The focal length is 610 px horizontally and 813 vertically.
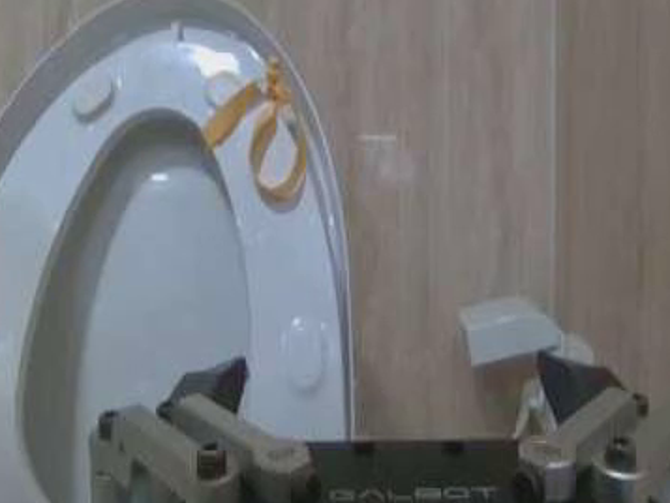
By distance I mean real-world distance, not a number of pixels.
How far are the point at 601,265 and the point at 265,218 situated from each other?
15.25 inches

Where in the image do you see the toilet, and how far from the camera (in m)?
(304, 359), 0.530 m

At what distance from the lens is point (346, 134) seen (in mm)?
850

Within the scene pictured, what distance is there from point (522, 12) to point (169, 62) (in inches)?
19.77

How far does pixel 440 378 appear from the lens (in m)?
0.834

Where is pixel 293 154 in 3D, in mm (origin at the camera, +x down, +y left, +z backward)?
(-69, 38, -566)

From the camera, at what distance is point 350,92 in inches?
33.45

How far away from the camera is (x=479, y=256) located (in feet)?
2.729

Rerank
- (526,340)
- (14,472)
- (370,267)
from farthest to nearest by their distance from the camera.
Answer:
1. (370,267)
2. (526,340)
3. (14,472)

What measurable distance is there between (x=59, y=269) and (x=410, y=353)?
45.2 cm

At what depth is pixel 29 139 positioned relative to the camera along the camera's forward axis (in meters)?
0.604

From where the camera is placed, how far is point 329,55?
2.795ft

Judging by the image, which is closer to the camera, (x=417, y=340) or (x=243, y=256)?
(x=243, y=256)

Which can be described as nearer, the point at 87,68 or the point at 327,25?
the point at 87,68

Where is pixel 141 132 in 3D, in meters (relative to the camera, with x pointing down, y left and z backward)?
(-0.090, 0.192, -0.609)

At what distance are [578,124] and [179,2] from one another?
49.7cm

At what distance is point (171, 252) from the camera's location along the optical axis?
2.035 ft

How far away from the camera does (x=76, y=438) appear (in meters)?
0.604
